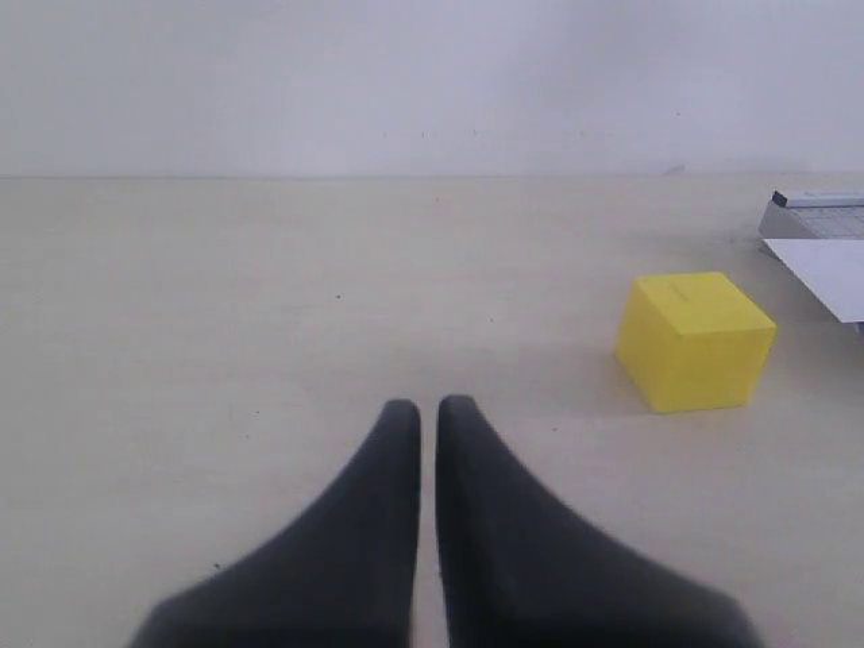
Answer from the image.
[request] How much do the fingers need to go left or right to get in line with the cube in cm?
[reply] 14.3 cm to the right
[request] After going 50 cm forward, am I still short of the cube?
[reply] no
